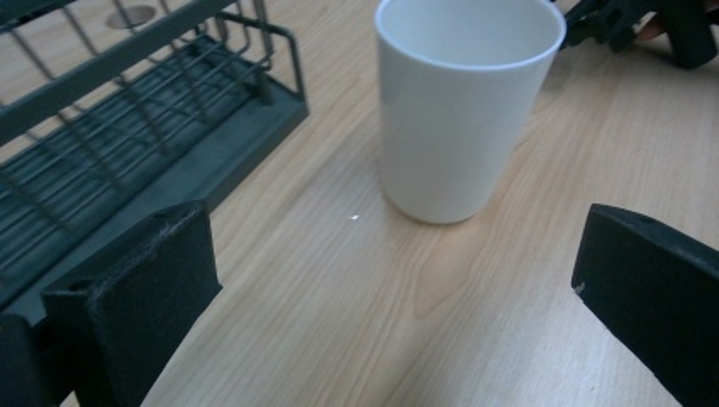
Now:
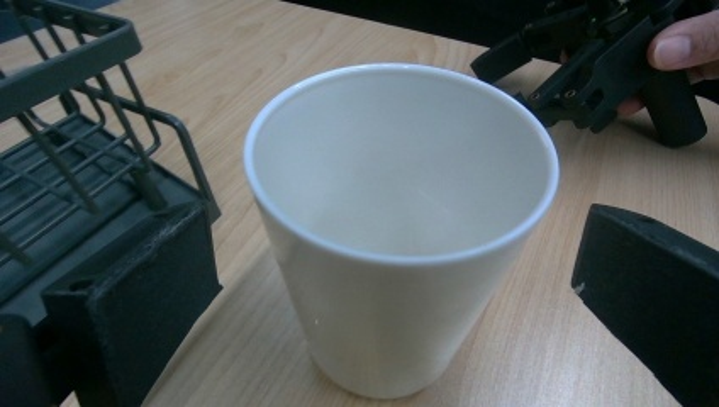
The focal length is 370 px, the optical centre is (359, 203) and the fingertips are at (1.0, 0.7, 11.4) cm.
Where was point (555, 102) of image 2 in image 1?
[581, 23]
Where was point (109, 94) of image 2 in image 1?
[239, 14]
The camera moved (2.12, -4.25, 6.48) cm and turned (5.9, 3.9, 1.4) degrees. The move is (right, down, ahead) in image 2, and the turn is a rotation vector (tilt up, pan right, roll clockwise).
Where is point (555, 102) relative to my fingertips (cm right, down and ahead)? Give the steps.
In image 1: (581, 23)
Lens distortion: small, but the shift is too small to rely on once the turn is undone
Estimated depth: about 20.3 cm
Right of the camera = (x - centre x) * depth / focal length = (555 - 359) * 20.3 / 370 = 10.8 cm
Down from the camera = (y - centre y) * depth / focal length = (102 - 203) * 20.3 / 370 = -5.5 cm
Offset = (right, down, depth) - fingertips = (10.8, -5.5, 20.3) - (1.0, 0.7, 11.4) = (9.8, -6.2, 8.9) cm
Between the fingers? no
